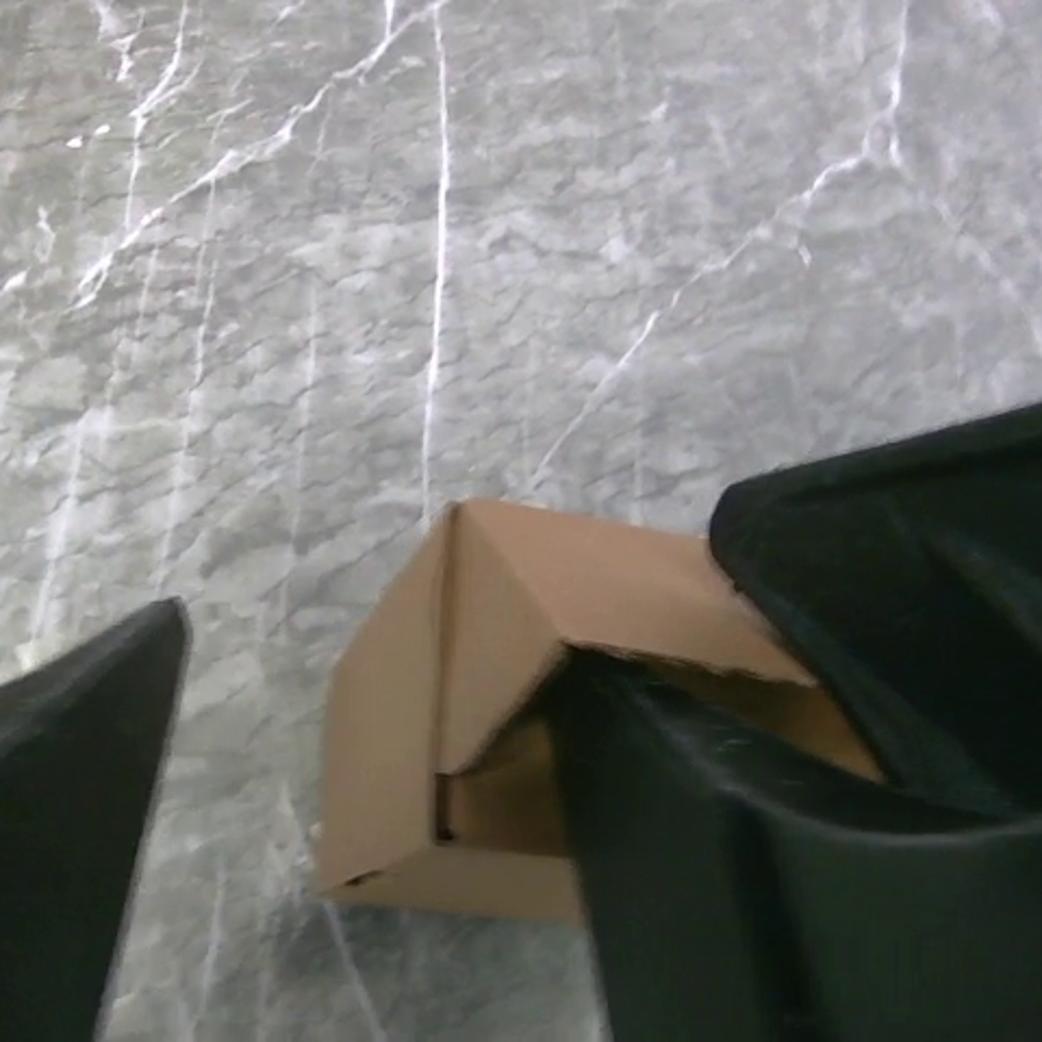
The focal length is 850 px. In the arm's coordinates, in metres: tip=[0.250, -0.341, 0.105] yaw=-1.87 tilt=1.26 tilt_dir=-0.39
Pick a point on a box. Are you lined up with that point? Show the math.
Box: at (443, 719)
Going straight down, the gripper lands at: (280, 707)
Offset right in the picture ≈ 0.015 m
Offset up in the picture ≈ -0.015 m
Picture right, in the arm's axes = (cos(yaw), sin(yaw)) = (cos(-1.87), sin(-1.87)) = (-0.295, -0.956)
Picture up, in the arm's axes = (-sin(yaw), cos(yaw)) = (0.956, -0.295)
Move = offset right × picture right + offset up × picture up = 0.015 × (-0.295, -0.956) + (-0.015) × (0.956, -0.295) = (-0.019, -0.010) m
Goal = tip + move = (0.250, -0.341) + (-0.019, -0.010) = (0.231, -0.351) m
Distance to move = √((-0.019)² + (-0.010)²) = 0.021 m
Lined up (within 0.02 m)? 0.021 ≥ 0.02, so no
